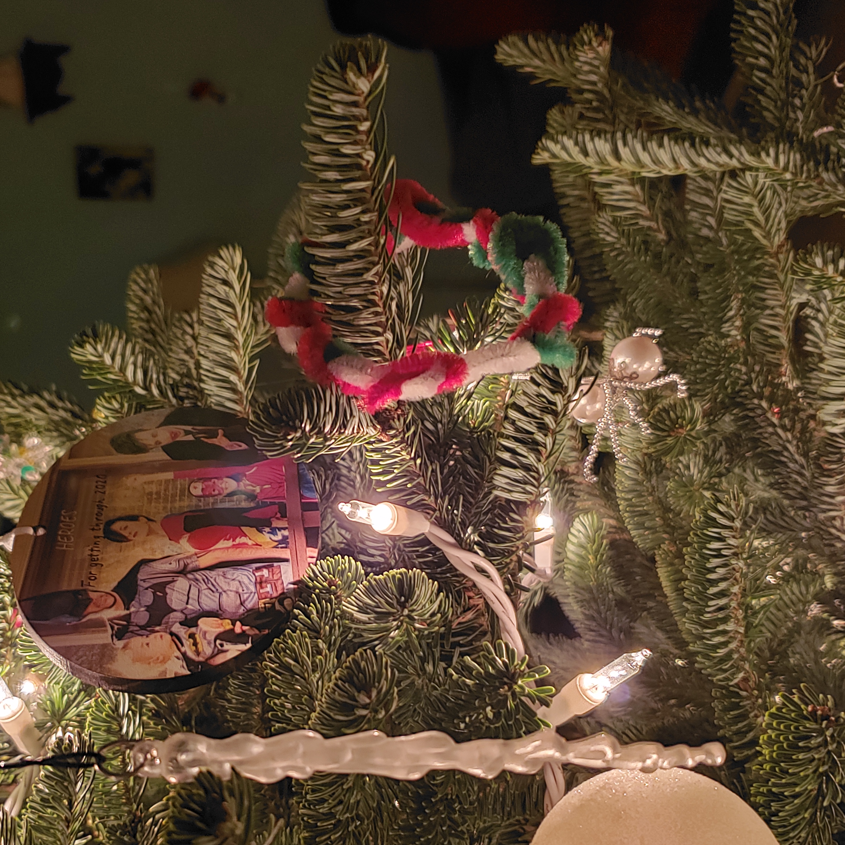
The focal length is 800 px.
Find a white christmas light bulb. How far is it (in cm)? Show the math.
Position in the image: (593, 687)
Opposite edges: (544, 719), (649, 651)
Size in the image = sqrt((649 - 544)^2 + (719 - 651)^2) = 125 px
Physical size: about 3.3 cm
Depth = focal length * physical size / size in the image = 800 * 3.3 / 125 = 21.1 cm
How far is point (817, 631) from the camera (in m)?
0.239
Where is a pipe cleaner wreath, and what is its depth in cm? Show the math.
Position in the image: (428, 365)
Opposite edges: (282, 346), (566, 269)
Size in the image = sqrt((566 - 282)^2 + (346 - 269)^2) = 294 px
Physical size: about 7.4 cm
Depth = focal length * physical size / size in the image = 800 * 7.4 / 294 = 20.1 cm
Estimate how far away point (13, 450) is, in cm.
34.6
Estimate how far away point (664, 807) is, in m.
0.172
